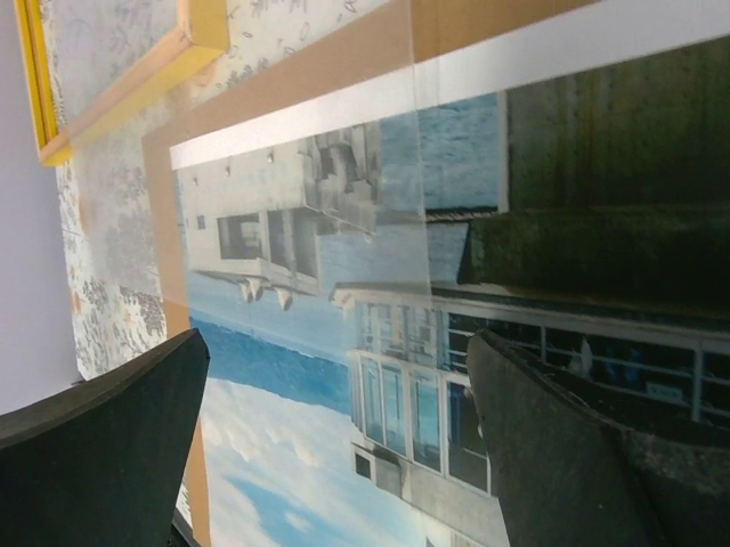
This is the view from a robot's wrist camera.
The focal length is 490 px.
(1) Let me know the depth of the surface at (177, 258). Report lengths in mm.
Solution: 322
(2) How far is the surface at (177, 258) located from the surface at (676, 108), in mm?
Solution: 288
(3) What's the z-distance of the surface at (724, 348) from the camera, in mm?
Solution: 108
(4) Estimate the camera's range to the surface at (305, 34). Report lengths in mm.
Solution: 201
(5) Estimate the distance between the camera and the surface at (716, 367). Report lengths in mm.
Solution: 110
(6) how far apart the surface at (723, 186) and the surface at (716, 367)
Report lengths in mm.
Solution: 39
